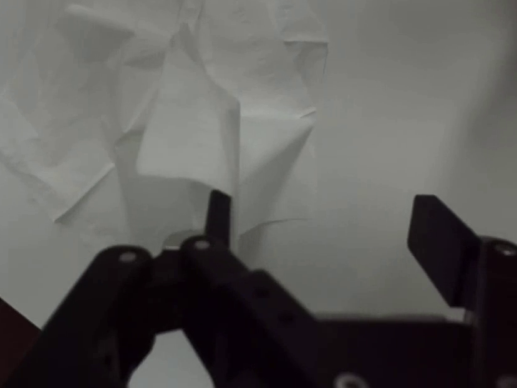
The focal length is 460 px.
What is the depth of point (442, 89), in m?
0.32
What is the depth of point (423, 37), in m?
0.31
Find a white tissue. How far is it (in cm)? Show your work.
Location: (150, 112)
Edges: (10, 80), (312, 103)
Size in the image = √((312 − 10)² + (103 − 80)²) = 303 px
Physical size ≈ 22.7 cm
Distance = focal length × physical size ÷ size in the image = 460 × 22.7 ÷ 303 = 34.5 cm
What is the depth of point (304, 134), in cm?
34.1
